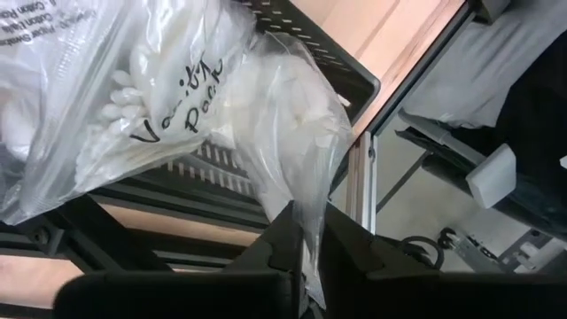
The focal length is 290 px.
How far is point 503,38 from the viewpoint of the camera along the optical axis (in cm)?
52.9

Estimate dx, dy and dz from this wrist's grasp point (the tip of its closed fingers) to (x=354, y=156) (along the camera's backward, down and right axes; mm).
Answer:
(-164, -25, 56)

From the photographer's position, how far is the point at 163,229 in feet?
0.781

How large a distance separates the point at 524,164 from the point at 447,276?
29.00 inches

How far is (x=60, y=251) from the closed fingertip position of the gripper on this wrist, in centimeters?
12.8

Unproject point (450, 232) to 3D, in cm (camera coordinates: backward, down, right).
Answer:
(-181.8, 44.9, 105.4)

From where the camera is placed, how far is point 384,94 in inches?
10.04

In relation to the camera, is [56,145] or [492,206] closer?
[56,145]

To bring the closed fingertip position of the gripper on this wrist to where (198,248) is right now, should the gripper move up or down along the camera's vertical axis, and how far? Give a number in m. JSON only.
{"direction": "down", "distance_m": 0.057}

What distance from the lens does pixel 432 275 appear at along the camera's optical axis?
0.038 metres

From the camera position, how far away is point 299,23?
14.2cm

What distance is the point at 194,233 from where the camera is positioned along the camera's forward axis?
25.4 centimetres

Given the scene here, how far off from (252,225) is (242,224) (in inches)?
0.43

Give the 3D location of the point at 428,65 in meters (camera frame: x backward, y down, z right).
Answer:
(-0.254, -0.087, 0.128)

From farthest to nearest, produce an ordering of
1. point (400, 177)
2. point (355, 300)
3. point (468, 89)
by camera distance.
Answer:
point (400, 177) → point (468, 89) → point (355, 300)

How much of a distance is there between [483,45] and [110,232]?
67.3 cm

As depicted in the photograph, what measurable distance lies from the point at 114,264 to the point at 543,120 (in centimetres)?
69.9

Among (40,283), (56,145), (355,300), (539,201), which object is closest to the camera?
(355,300)

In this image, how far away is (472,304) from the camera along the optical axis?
1.40 inches

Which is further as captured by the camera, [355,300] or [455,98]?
[455,98]

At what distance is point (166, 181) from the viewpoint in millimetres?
183

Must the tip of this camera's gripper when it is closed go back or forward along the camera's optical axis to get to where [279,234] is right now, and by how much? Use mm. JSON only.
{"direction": "back", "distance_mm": 35}

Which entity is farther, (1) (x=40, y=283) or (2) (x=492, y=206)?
(2) (x=492, y=206)

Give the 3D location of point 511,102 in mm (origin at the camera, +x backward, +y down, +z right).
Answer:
(-584, -123, 465)

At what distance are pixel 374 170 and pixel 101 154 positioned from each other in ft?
0.731

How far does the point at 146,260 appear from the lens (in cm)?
14.8
